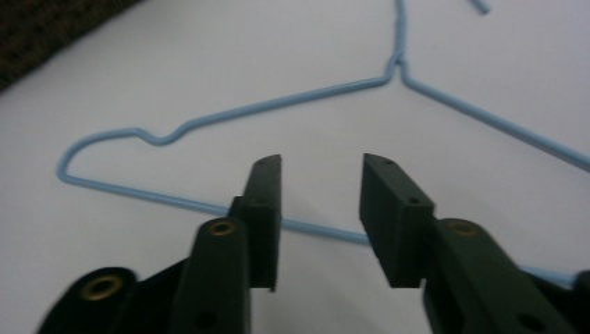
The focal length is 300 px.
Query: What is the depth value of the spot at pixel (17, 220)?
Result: around 18cm
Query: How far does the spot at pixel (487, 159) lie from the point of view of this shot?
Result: around 16cm
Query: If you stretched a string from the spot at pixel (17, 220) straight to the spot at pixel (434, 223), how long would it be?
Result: around 23cm
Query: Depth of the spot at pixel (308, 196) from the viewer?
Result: around 17cm
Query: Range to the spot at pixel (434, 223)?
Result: around 7cm
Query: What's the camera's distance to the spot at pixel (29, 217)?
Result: around 18cm
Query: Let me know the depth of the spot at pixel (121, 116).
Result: around 20cm
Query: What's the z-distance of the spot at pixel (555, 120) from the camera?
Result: around 16cm
